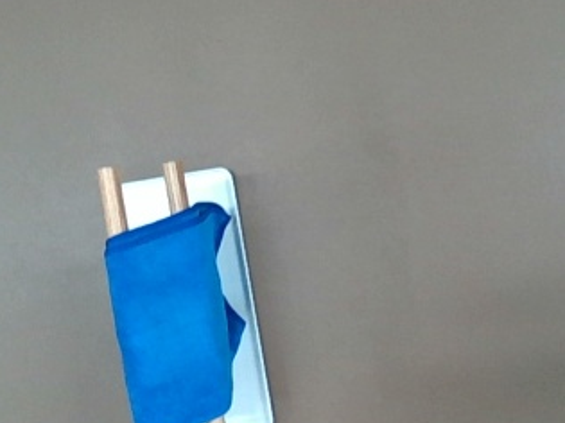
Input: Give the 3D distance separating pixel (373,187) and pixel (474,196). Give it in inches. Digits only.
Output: 3.5
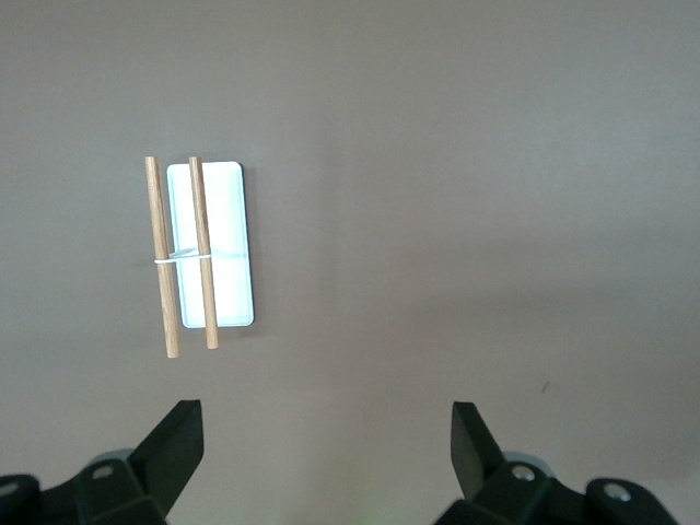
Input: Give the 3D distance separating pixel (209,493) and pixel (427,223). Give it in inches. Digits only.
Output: 22.0
